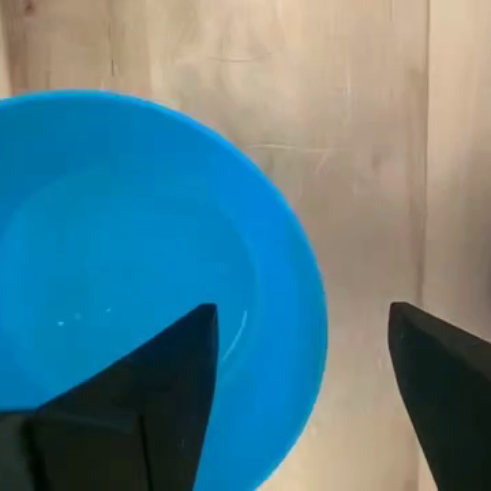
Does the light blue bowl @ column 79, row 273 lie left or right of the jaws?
left
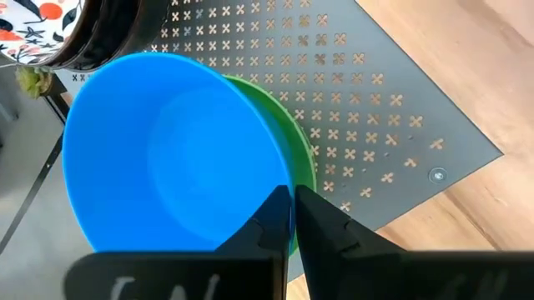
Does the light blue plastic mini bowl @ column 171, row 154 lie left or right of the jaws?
left
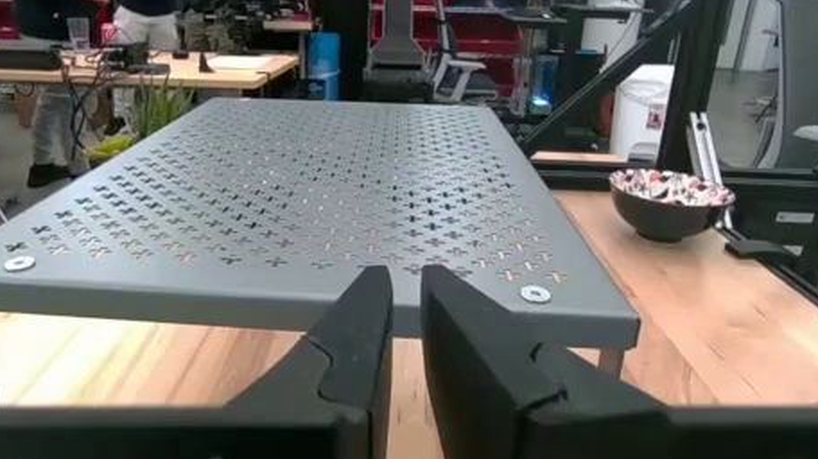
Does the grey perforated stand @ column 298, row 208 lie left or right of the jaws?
left
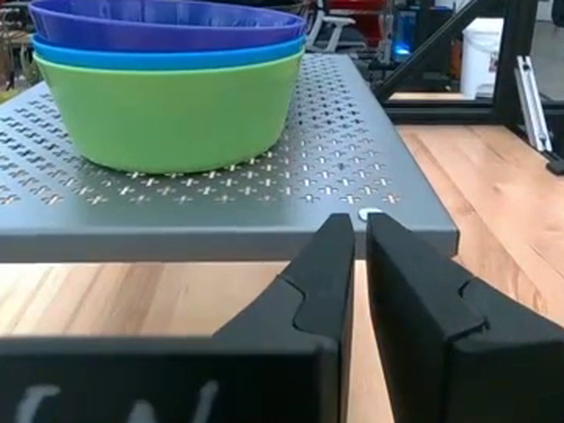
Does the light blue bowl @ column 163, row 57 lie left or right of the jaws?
left
